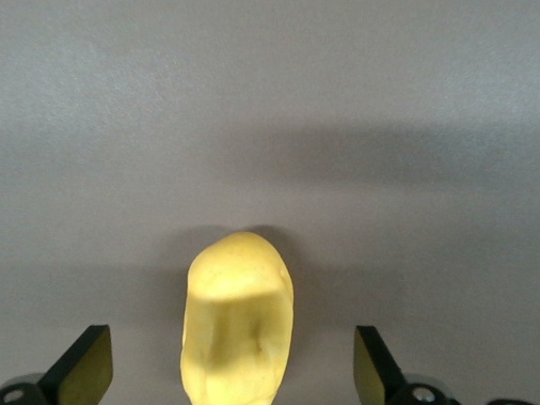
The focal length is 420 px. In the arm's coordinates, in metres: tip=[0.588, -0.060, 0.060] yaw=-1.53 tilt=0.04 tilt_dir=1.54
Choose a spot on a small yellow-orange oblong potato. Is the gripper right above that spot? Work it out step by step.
Small yellow-orange oblong potato: at (240, 293)
Going straight down, the gripper lands at: (234, 349)
Offset right in the image ≈ 0.003 m
Offset up in the image ≈ 0.022 m
Image right, in the arm's axes = (cos(yaw), sin(yaw)) = (cos(-1.53), sin(-1.53)) = (0.041, -0.999)
Image up, in the arm's axes = (-sin(yaw), cos(yaw)) = (0.999, 0.041)
Move = offset right * image right + offset up * image up = 0.003 * (0.041, -0.999) + 0.022 * (0.999, 0.041) = (0.022, -0.002) m
New position = tip + move = (0.588, -0.060) + (0.022, -0.002) = (0.610, -0.062) m
Length of the move = sqrt(0.022^2 + (-0.002)^2) = 0.022 m
Lined up (within 0.02 m)? 0.022 >= 0.02, so no
